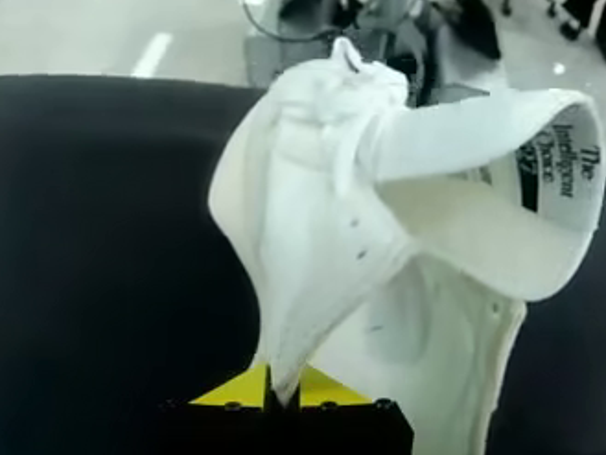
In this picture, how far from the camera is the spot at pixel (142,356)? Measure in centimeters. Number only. 23.2
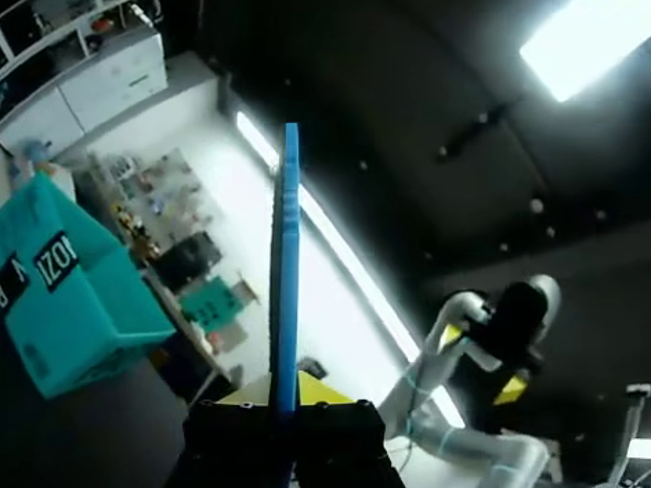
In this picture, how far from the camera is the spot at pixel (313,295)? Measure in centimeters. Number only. 330.6
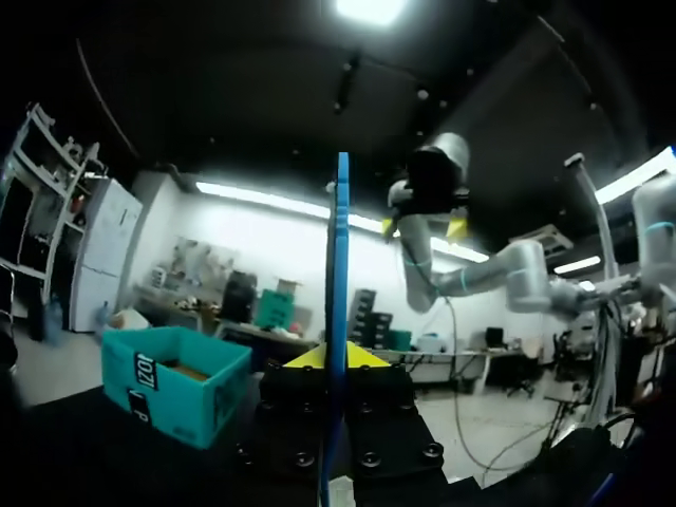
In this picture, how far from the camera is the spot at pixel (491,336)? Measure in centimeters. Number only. 335.4
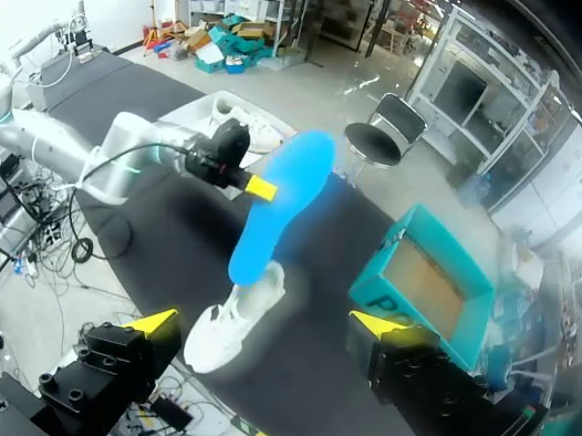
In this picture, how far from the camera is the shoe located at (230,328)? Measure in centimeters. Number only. 35.7
